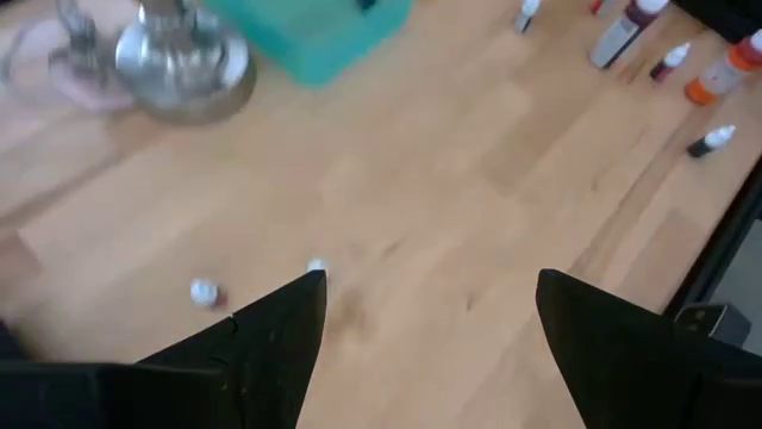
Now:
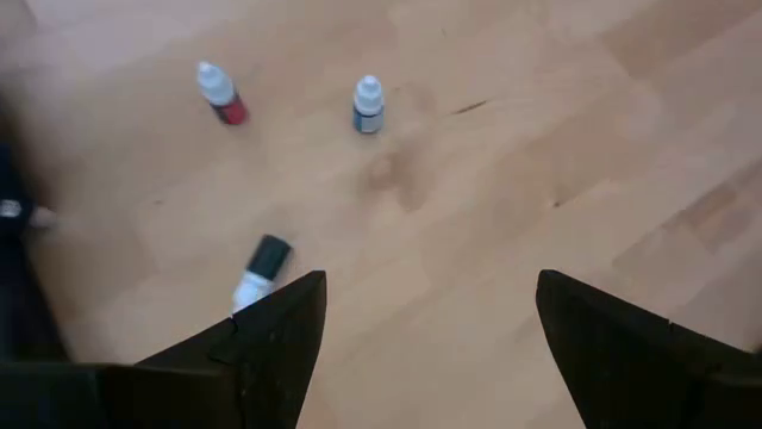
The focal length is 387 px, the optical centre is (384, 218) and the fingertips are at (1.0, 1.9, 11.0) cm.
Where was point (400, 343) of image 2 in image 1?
out of view
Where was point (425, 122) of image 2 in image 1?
[361, 267]
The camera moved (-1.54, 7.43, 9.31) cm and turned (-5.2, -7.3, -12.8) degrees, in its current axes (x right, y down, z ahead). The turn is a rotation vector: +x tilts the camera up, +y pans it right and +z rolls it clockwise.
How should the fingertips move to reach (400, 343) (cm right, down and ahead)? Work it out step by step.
Match in image 1: out of view, so can't triangulate
Depth by eye ≈ 22.5 cm
Right of the camera = (x − centre x) × depth ÷ focal length = (400 − 384) × 22.5 ÷ 387 = 0.9 cm
Down from the camera = (y − centre y) × depth ÷ focal length = (343 − 218) × 22.5 ÷ 387 = 7.3 cm
Offset = (right, down, depth) − fingertips = (0.9, 7.3, 22.5) − (1.0, 1.9, 11.0) = (-0.1, 5.4, 11.5) cm
Would closing now pinch that exact spot? no
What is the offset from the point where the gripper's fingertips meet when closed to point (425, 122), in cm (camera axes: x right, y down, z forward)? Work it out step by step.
Match in image 1: (361, 267)
Lens distortion: small
Corrected for the turn = (361, 267) rotated by (5.2, 7.3, 12.8) degrees = (404, 231)
Parallax in y = 231 − 122 = 109 px
Pixels from centre = 231 − 218 = 13 px
Depth = (focal length × move down − pixels from centre × move ahead) ÷ parallax = (387 × 7.43 − 13 × 9.31) ÷ 109 = (2875.41 − 121.03) ÷ 109 = 2754.38 ÷ 109 = 25.3 cm
Right of the camera = (x − centre x) × depth ÷ focal length = (425 − 384) × 25.3 ÷ 387 = 2.7 cm
Down from the camera = (y − centre y) × depth ÷ focal length = (122 − 218) × 25.3 ÷ 387 = -6.3 cm
Offset = (right, down, depth) − fingertips = (2.7, -6.3, 25.3) − (1.0, 1.9, 11.0) = (1.7, -8.2, 14.3) cm
Would closing now pinch that exact spot? no
